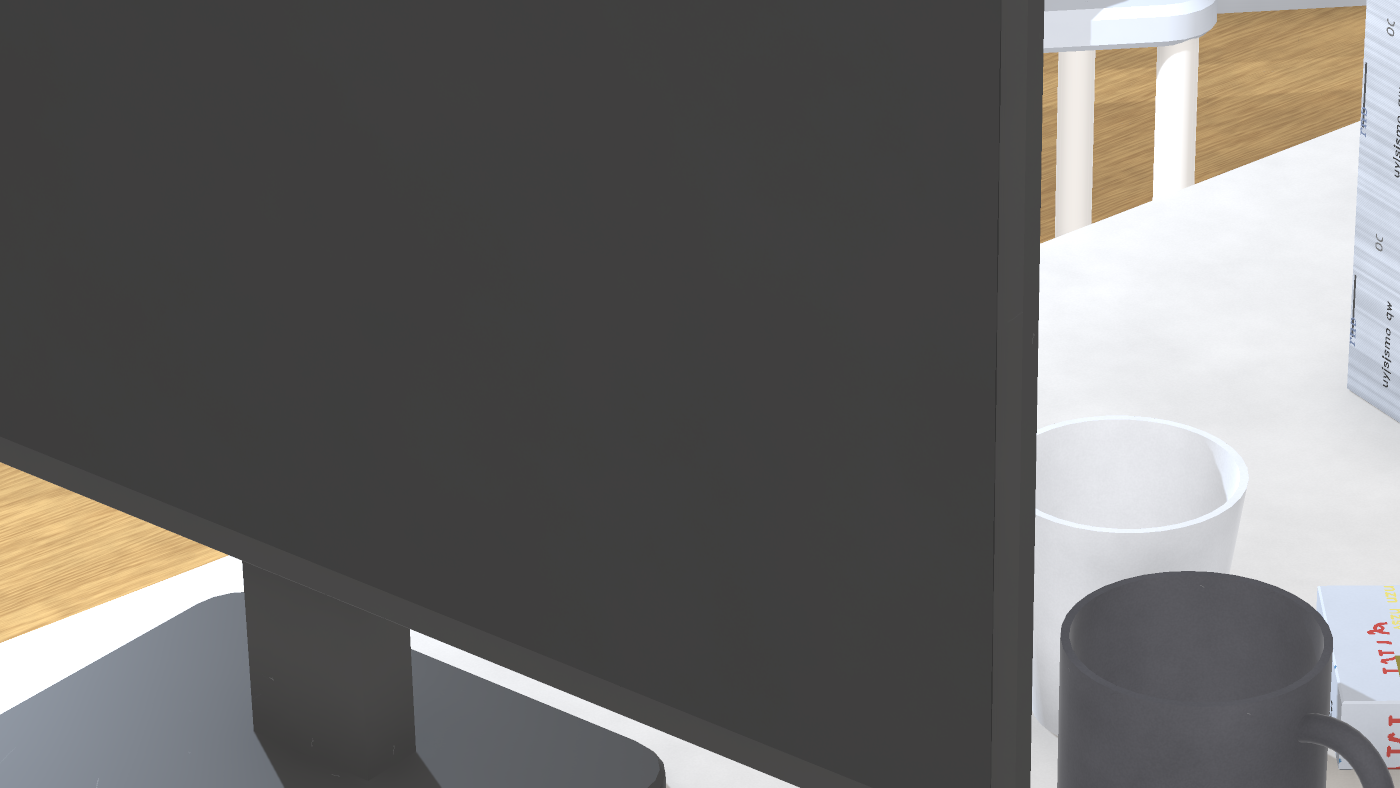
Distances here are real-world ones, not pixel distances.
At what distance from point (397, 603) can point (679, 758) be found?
0.143 metres

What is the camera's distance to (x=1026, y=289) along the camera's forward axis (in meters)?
1.379

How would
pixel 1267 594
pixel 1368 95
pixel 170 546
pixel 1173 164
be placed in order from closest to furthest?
pixel 1267 594 < pixel 1368 95 < pixel 1173 164 < pixel 170 546

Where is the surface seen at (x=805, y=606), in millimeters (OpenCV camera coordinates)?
(33, 66, 1483)

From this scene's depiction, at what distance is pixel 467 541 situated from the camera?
1.573 metres

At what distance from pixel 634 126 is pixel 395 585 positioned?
226 millimetres

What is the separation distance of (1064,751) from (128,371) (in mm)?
348

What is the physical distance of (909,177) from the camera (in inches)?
54.69

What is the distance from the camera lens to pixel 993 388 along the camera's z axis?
1399 mm

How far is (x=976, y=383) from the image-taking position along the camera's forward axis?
1402 millimetres

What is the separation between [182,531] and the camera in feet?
5.475

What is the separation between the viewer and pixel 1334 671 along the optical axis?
169.3cm

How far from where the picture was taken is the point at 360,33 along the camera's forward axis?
1.516 m

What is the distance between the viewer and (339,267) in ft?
5.130

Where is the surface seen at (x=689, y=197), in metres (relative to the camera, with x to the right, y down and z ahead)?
(-0.003, -0.059, 1.449)

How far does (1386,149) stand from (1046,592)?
0.303 m

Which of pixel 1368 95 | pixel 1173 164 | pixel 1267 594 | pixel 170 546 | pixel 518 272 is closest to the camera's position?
pixel 518 272

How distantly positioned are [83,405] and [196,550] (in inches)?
72.12

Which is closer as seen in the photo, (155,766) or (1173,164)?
(155,766)

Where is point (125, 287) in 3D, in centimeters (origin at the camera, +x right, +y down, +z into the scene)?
(-19.7, -3.6, 163.8)

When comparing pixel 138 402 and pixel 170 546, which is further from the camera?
pixel 170 546

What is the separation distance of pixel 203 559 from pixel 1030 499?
2126mm
